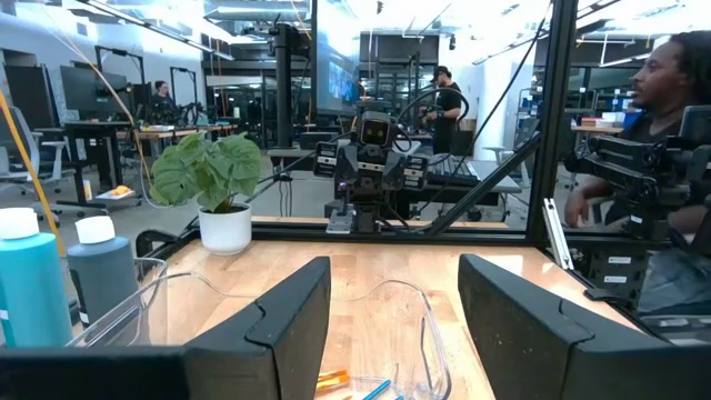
Give me the fingertip distance to the white cap at <94, 228>. Use centimetres.

32.9cm

